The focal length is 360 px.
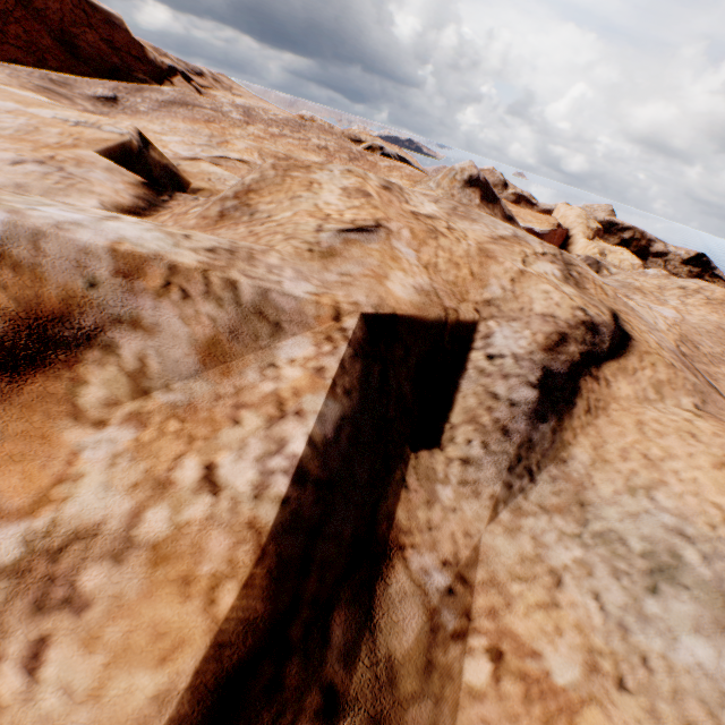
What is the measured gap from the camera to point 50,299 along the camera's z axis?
3.01 m

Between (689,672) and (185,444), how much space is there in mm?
4651

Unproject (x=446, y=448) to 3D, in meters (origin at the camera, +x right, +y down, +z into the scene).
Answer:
(1.06, 1.08, 4.57)

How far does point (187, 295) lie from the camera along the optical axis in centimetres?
342

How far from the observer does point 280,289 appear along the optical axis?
3.78 m

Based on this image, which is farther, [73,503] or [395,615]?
[395,615]

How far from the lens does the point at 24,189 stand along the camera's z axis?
588 centimetres

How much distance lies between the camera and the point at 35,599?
2027mm

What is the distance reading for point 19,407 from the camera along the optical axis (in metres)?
2.62

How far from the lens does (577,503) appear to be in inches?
171

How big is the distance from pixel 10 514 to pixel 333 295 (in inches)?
124

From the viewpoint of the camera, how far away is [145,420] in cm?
284

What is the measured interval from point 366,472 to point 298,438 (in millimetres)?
921

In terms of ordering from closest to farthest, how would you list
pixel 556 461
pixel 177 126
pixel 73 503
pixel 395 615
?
pixel 73 503 < pixel 395 615 < pixel 556 461 < pixel 177 126

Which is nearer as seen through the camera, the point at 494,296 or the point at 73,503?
the point at 73,503

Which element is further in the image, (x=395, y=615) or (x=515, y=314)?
(x=515, y=314)

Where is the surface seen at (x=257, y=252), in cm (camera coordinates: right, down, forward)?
(-124, -130, 428)

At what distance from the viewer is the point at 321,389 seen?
10.3ft

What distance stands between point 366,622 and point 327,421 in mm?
1540

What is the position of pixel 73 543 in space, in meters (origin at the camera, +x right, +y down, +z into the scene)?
(-1.78, 1.11, 2.23)

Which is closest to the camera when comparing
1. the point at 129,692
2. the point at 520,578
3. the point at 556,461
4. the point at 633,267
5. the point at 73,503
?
the point at 129,692

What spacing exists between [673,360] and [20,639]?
7.96m

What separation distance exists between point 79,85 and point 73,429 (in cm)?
2082
